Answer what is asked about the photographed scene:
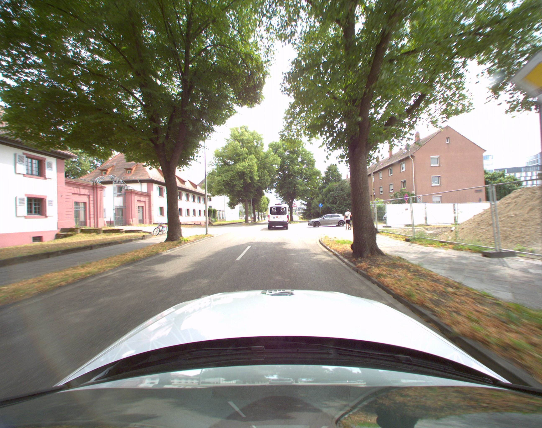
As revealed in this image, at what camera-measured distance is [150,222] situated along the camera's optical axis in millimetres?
28743

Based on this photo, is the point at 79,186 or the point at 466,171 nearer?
the point at 79,186

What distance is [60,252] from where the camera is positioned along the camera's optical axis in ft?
27.6

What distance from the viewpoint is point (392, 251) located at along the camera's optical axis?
722 cm

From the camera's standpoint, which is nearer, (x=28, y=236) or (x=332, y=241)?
(x=332, y=241)

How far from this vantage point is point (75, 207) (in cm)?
1845

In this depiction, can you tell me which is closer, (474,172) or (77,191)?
(77,191)

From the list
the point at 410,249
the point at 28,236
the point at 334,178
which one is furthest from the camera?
the point at 334,178

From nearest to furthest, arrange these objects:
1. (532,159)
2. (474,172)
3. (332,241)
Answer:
1. (532,159)
2. (332,241)
3. (474,172)

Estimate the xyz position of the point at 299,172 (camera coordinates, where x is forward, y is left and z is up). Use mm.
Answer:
(39820, -4760, 7750)

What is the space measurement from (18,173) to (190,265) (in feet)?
58.0

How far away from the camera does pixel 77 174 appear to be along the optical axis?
3541 cm

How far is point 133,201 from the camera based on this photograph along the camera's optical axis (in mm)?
25398

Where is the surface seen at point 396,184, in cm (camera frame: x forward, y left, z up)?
(3309, -1980, 449)

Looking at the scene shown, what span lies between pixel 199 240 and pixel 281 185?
107 ft

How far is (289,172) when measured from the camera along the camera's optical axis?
39290 millimetres

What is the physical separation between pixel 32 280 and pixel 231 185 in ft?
84.1

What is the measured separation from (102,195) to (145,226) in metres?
5.65

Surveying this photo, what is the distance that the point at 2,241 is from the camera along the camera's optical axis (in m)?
13.2

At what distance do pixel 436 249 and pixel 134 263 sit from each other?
34.1 feet

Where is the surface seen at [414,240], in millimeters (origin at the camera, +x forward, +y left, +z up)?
(8753, -6010, -1194)

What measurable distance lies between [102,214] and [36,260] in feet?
53.0

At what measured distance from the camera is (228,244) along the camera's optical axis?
10.5 metres
